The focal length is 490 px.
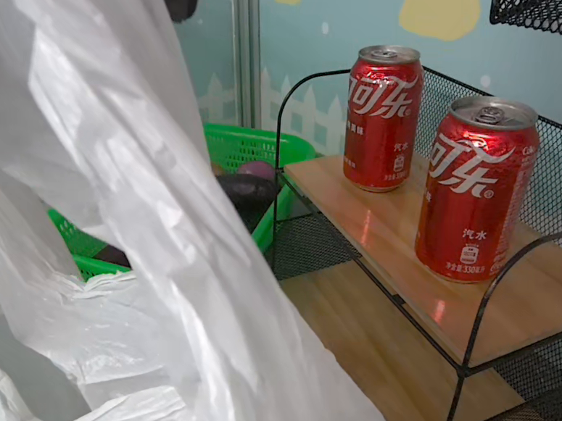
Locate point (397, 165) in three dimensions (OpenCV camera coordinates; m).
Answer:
(0.107, -0.038, 0.460)

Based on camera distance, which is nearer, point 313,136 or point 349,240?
point 349,240

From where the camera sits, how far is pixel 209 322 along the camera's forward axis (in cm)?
8.5

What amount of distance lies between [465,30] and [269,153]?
1.081 ft

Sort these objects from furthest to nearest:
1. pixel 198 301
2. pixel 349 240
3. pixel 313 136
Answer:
1. pixel 313 136
2. pixel 349 240
3. pixel 198 301

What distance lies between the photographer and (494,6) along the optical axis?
0.339 meters

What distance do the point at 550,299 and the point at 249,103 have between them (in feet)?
2.144

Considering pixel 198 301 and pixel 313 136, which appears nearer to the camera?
pixel 198 301

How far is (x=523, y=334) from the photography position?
323 millimetres

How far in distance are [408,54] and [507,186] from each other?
0.166 metres

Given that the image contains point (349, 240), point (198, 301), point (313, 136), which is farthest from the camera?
point (313, 136)

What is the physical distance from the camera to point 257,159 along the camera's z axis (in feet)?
2.581

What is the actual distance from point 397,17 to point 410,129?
237 millimetres

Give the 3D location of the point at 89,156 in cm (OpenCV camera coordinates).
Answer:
(-3.3, -0.8, 8.2)

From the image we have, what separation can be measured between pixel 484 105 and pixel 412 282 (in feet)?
0.413

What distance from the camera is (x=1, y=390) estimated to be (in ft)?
0.541

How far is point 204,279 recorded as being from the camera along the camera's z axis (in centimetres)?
8.5

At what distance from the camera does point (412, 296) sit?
353 millimetres

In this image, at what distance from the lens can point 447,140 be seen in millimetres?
326

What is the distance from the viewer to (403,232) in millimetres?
420

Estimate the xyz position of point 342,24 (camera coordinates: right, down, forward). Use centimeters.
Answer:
(8.3, -23.9, 69.8)

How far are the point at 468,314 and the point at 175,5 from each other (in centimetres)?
29.1
